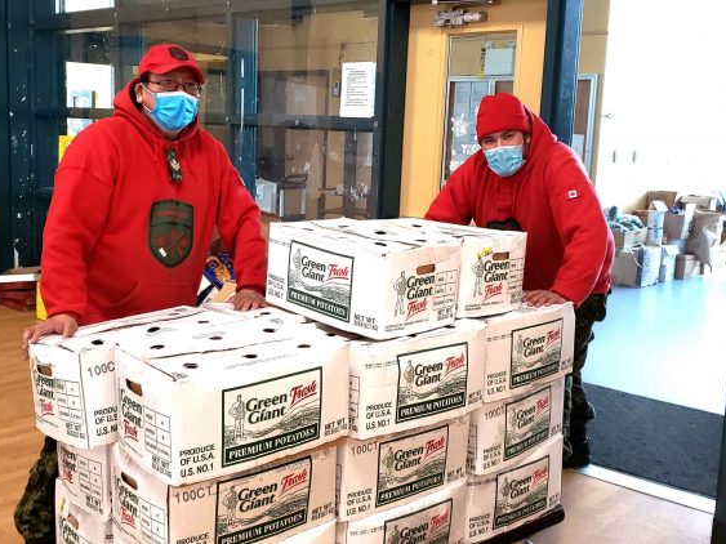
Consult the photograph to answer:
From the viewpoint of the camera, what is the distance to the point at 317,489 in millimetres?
1735

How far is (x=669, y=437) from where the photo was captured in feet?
13.0

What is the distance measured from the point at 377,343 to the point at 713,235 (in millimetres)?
7658

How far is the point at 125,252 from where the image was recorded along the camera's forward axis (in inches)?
91.8

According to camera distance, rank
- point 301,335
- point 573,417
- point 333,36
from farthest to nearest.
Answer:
point 333,36
point 573,417
point 301,335

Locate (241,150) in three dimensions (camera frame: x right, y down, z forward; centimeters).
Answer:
(-71, -72, 475)

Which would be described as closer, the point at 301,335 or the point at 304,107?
the point at 301,335

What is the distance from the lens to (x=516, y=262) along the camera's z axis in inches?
86.0

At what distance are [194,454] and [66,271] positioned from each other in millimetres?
903

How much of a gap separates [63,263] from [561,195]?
5.20 ft

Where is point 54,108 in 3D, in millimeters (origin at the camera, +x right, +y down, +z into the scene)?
(-2344, -1241, 6141)

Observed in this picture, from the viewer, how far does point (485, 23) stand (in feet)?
12.3

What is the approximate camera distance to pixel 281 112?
451 centimetres

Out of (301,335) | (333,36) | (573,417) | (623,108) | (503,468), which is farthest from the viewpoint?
(623,108)

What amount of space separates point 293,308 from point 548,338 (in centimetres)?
72

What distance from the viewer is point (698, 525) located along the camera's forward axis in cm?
302

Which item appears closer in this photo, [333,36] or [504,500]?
[504,500]

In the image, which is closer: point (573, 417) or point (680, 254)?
point (573, 417)

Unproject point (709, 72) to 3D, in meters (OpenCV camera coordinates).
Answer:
(3.72, -2.14, 8.75)

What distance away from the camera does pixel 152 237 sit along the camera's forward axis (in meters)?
2.35

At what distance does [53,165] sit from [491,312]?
5244mm

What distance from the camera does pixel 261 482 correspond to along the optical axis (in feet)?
5.30

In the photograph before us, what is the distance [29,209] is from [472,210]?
180 inches
